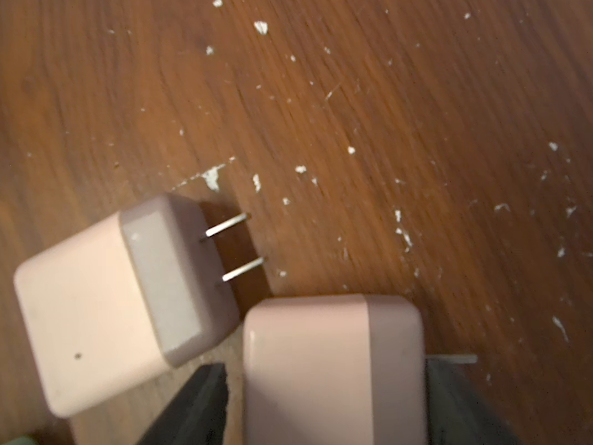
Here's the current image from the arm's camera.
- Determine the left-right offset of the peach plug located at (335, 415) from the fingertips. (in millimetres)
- Right: 3mm
